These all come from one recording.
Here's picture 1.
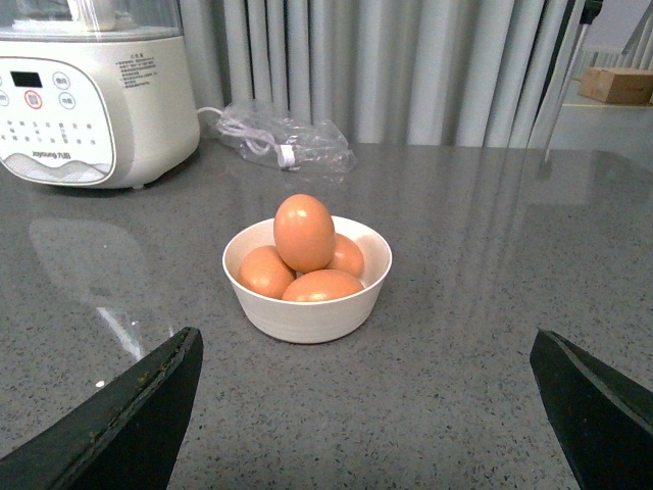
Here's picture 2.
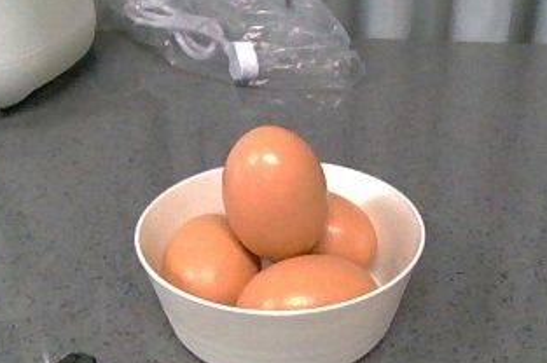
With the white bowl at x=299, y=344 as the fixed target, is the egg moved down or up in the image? Down
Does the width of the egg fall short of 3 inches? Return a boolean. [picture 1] True
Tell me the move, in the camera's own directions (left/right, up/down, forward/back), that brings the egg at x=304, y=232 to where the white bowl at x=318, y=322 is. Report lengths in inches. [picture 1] 0.4 inches to the right, 2.2 inches down and 0.5 inches back
